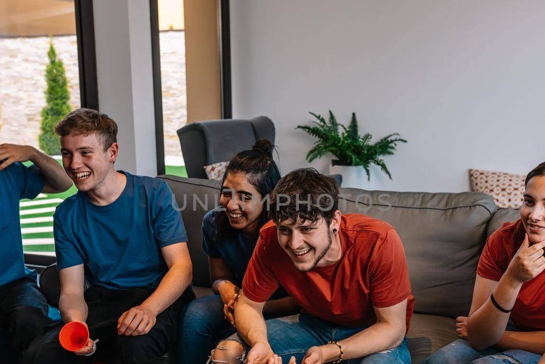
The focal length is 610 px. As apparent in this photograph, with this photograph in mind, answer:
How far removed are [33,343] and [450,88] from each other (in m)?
3.45

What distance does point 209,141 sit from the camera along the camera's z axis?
3.59 metres

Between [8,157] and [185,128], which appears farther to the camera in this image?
[185,128]

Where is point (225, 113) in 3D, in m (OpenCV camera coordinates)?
(-0.39, -0.56, 5.08)

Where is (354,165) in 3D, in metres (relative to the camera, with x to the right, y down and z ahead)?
(0.61, -0.12, 4.61)

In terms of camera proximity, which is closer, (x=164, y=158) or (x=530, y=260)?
(x=530, y=260)

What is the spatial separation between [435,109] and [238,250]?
2.77m

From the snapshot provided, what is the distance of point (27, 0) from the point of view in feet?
12.3

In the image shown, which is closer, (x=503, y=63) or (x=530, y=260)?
(x=530, y=260)

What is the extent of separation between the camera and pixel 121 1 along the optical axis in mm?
3440

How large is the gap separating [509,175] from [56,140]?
3.05 metres

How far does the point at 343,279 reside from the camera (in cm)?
188

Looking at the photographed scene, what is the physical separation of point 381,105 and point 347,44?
545mm

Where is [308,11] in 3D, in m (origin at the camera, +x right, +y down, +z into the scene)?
(0.28, -1.34, 4.87)

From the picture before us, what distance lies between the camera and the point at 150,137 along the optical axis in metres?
3.64

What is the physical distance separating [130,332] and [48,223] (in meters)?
2.11

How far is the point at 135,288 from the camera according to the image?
227cm

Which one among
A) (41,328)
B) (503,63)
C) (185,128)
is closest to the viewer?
(41,328)

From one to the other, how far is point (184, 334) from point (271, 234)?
0.55m

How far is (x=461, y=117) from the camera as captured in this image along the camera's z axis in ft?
14.8

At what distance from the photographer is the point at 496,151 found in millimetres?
4446

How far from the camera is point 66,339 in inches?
72.1

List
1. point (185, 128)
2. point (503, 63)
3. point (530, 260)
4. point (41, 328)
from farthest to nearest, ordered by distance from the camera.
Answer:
point (503, 63) > point (185, 128) > point (41, 328) > point (530, 260)
